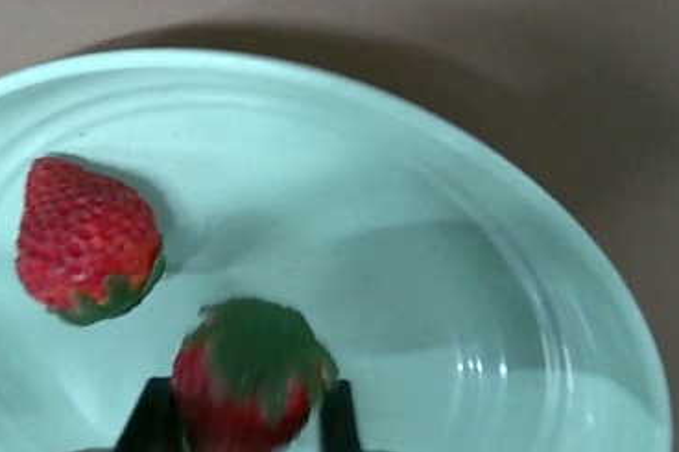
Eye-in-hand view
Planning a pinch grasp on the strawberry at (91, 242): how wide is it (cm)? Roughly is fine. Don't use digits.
three centimetres

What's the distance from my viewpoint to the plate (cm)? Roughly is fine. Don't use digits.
seventeen centimetres

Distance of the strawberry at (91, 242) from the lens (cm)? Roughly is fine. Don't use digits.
fifteen centimetres

